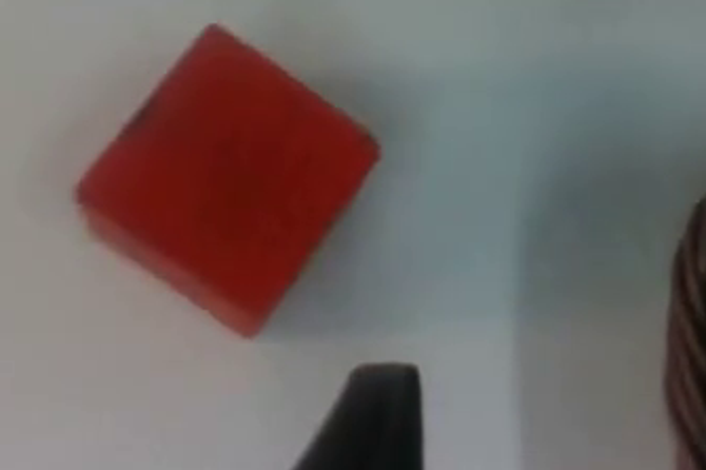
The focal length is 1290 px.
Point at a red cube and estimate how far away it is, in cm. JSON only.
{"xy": [226, 180], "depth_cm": 28.2}
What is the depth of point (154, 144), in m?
0.281
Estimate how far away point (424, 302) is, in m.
0.330
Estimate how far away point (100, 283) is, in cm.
31.6
